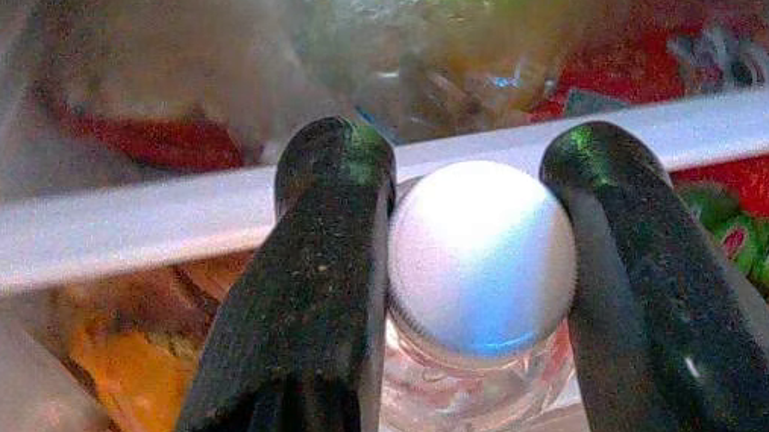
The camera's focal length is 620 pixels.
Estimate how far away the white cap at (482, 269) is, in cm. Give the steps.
True span: about 2.7 cm
Opposite edges: (482, 161), (482, 360)
Span in pixels = 360 - 161 = 199 px
Depth = focal length * true span / span in pixels = 620 * 2.7 / 199 = 8.4 cm
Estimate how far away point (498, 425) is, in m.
0.105
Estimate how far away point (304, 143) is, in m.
0.095
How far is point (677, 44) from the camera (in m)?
0.441
